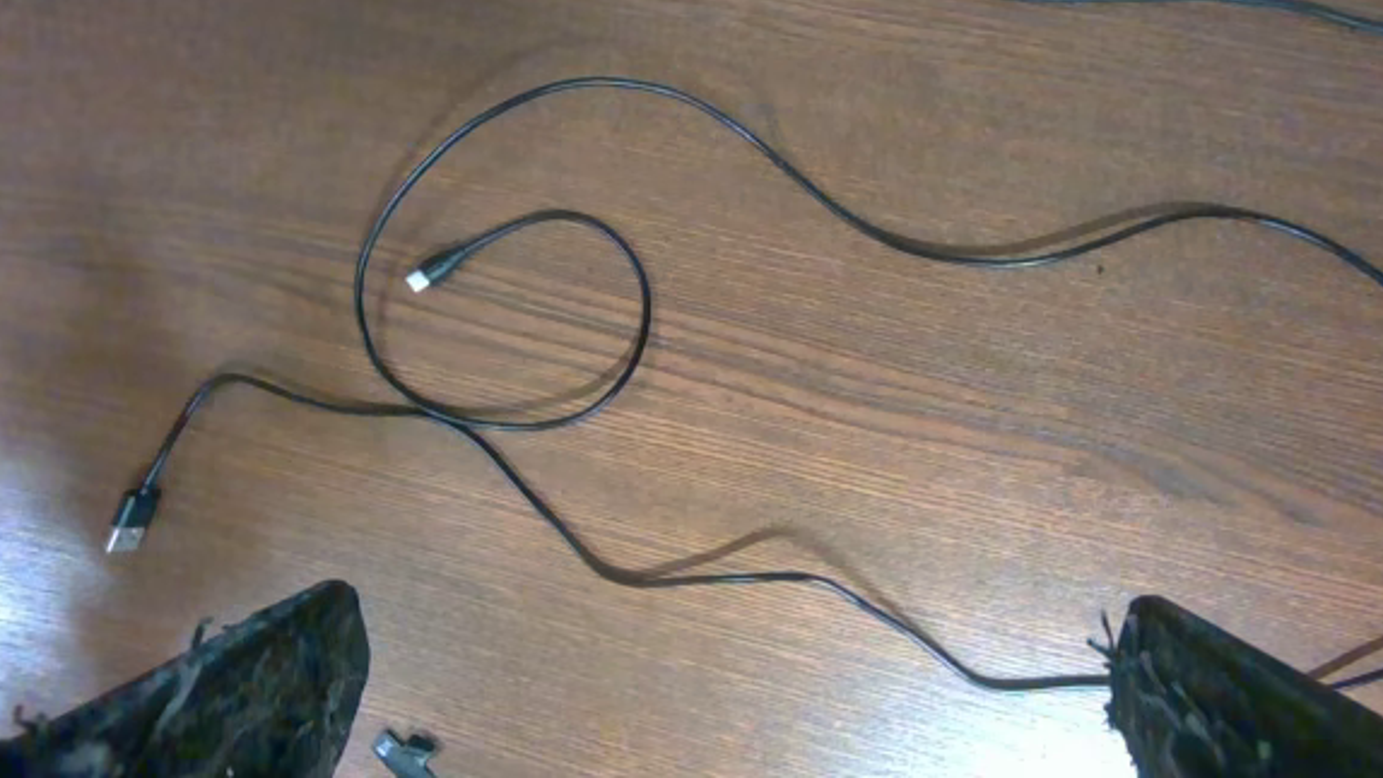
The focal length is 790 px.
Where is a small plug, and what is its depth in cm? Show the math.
Pixel: (136, 509)
Endpoints: (115, 553), (148, 486)
Span in pixels = √((148 - 115)² + (553 - 486)²) = 75 px
Physical span ≈ 3.5 cm
Depth = focal length × physical span / span in pixels = 790 × 3.5 / 75 = 36.9 cm
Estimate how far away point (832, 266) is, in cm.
34.8
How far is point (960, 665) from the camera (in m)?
0.33
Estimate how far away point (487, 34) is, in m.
0.37
